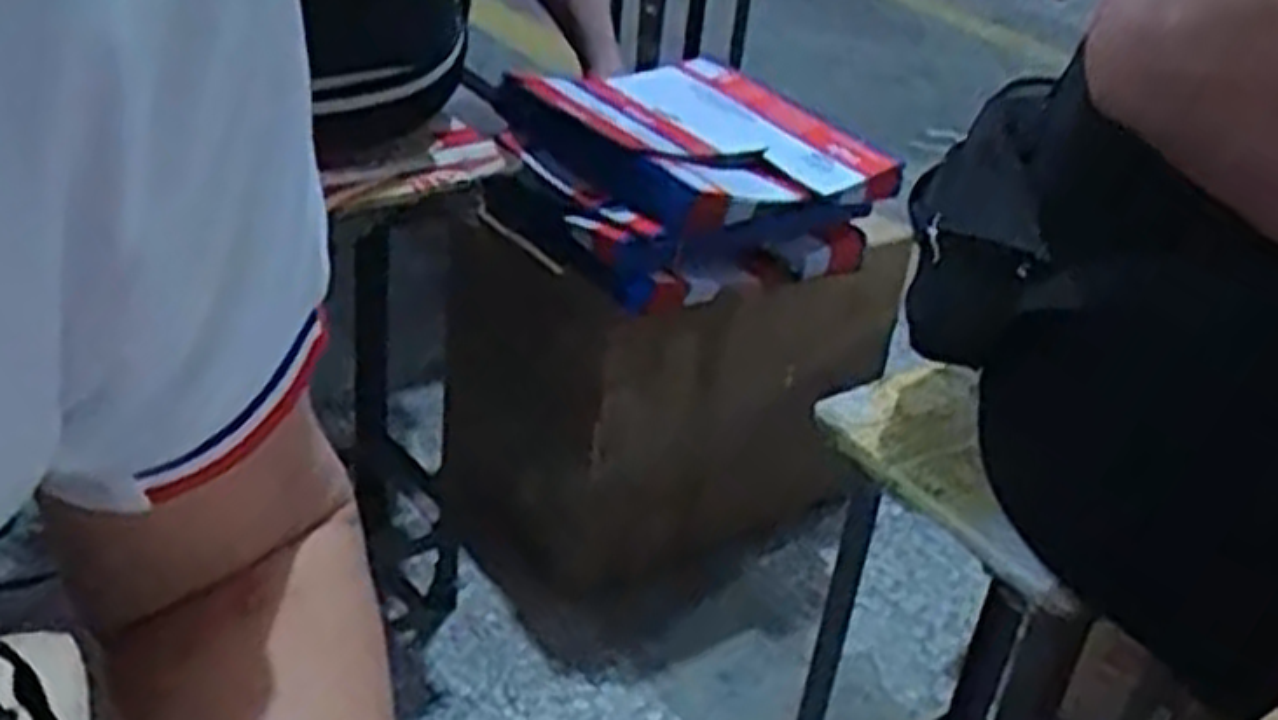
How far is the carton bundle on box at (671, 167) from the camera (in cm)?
135.3
